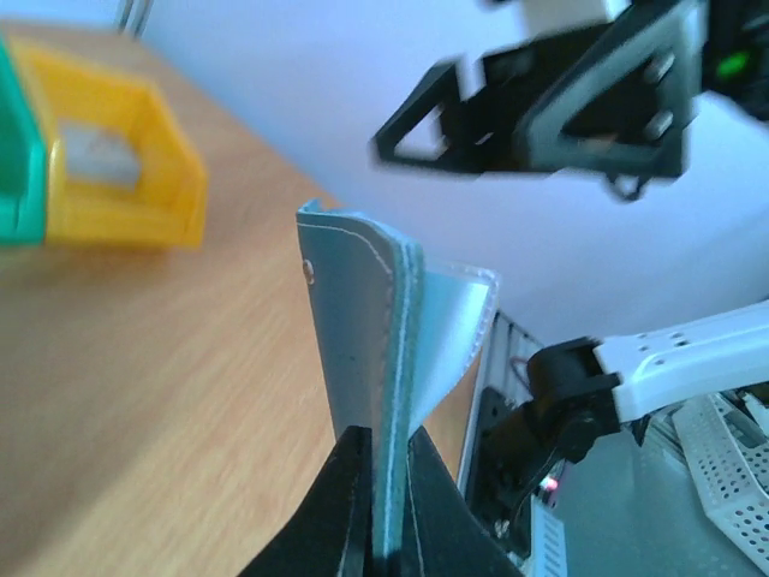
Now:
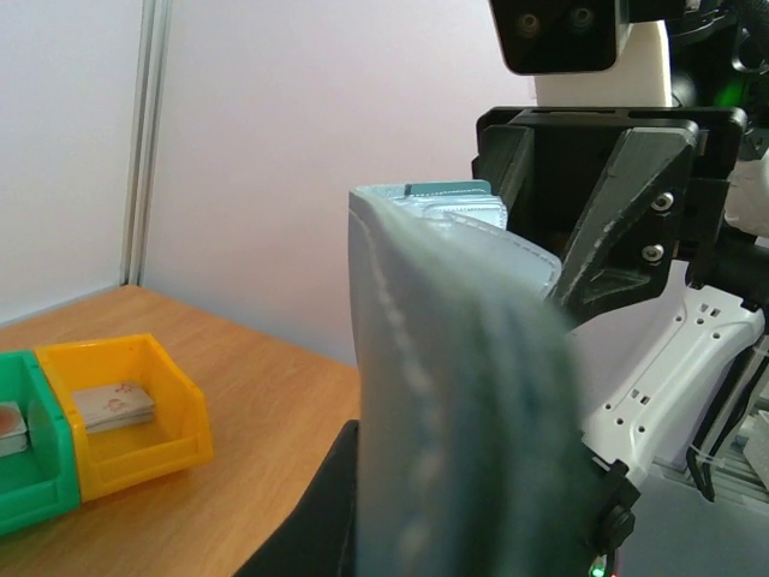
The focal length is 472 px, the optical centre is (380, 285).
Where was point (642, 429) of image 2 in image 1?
[659, 363]
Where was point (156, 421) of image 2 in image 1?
[141, 187]
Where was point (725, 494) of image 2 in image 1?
[650, 445]
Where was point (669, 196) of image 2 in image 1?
moved
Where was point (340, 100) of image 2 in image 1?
out of view
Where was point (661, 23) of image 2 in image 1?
out of view
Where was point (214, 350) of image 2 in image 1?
[213, 141]
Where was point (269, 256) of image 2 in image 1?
[302, 59]
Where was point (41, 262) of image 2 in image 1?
out of view
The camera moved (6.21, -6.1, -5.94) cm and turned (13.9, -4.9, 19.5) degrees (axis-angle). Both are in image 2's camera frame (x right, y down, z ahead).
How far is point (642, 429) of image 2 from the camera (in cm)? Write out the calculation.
Match in image 1: (659, 363)
Lens distortion: small
Corrected for the turn = (659, 363) rotated by (-13.9, 4.9, -19.5) degrees = (763, 374)
Disparity in x = 763 − 642 = 121 px
Pixels from centre = 763 − 380 = 383 px
Depth = (focal length × move right − pixels from centre × move ahead) ÷ disparity = (472 × 6.21 − 383 × (-5.94)) ÷ 121 = (2931.12 − (-2275.02)) ÷ 121 = 5206.14 ÷ 121 = 43.0 cm
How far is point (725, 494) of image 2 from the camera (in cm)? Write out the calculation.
Match in image 1: (650, 445)
Lens distortion: small
Corrected for the turn = (650, 445) rotated by (-13.9, 4.9, -19.5) degrees = (803, 470)
Disparity in x = 803 − 725 = 78 px
Pixels from centre = 803 − 380 = 423 px
Depth = (focal length × move right − pixels from centre × move ahead) ÷ disparity = (472 × 6.21 − 423 × (-5.94)) ÷ 78 = (2931.12 − (-2512.62)) ÷ 78 = 5443.74 ÷ 78 = 69.8 cm
